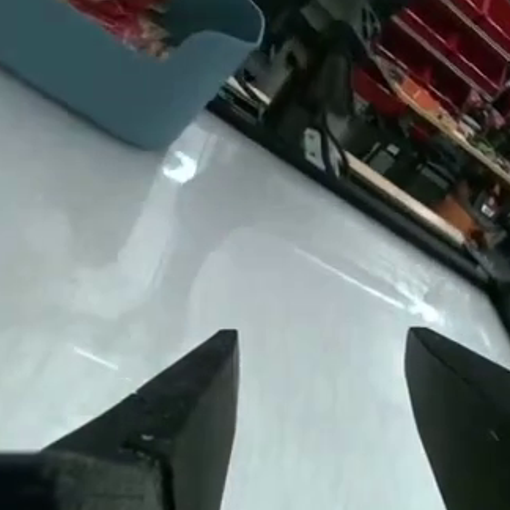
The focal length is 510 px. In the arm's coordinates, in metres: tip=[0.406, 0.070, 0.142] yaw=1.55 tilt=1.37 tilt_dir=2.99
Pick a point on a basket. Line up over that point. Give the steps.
Basket: pixel (106, 84)
Going straight down, the gripper lands: below the picture
Offset right in the picture: about -0.096 m
Offset up in the picture: about 0.281 m
Picture right, in the arm's axes = (cos(yaw), sin(yaw)) = (cos(1.55), sin(1.55)) = (0.021, 1.000)
Picture up, in the arm's axes = (-sin(yaw), cos(yaw)) = (-1.000, 0.021)
Move = offset right * picture right + offset up * picture up = -0.096 * (0.021, 1.000) + 0.281 * (-1.000, 0.021) = (-0.283, -0.090) m
New position = tip + move = (0.406, 0.070) + (-0.283, -0.090) = (0.123, -0.020) m
Distance to move = sqrt((-0.283)^2 + (-0.090)^2) = 0.297 m
Already lined up (within 0.02 m)? 0.297 >= 0.02, so no
